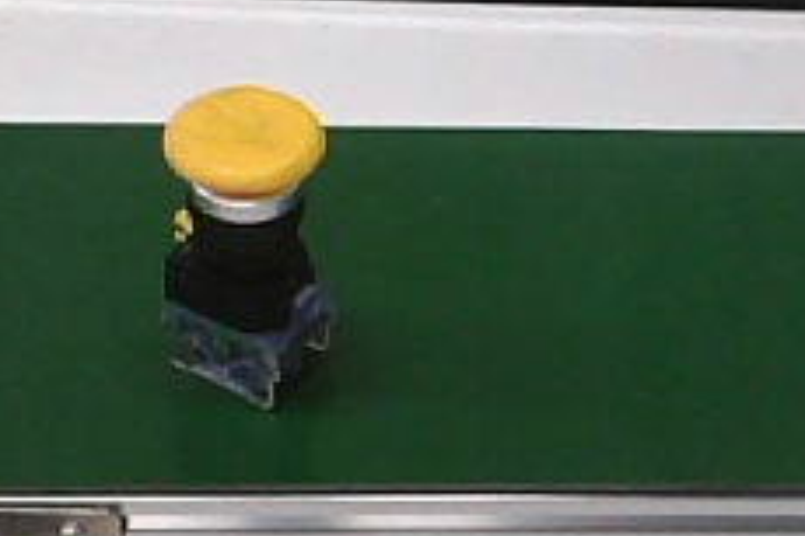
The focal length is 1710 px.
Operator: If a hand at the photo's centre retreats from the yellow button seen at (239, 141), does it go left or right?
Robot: Right
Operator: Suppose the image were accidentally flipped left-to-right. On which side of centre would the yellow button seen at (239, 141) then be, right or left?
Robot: Right
